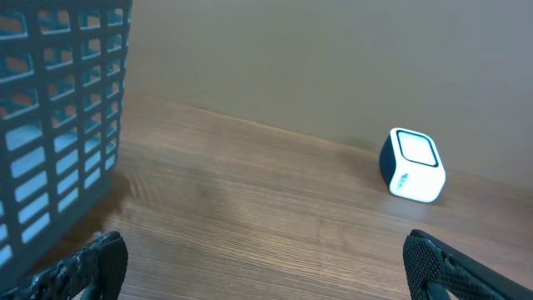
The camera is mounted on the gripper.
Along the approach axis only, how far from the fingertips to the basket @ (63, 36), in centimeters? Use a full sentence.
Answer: Projected onto the approach axis, the distance from the fingertips to the basket @ (63, 36) comes to 13.5 centimeters.
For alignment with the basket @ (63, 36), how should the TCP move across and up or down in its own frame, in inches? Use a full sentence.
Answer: The sideways and vertical offset from the gripper's axis to the basket @ (63, 36) is 5.7 inches left and 2.4 inches up.
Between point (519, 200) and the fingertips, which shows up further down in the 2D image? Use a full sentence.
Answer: The fingertips are further down in the 2D image.
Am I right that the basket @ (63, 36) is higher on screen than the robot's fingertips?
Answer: Yes.
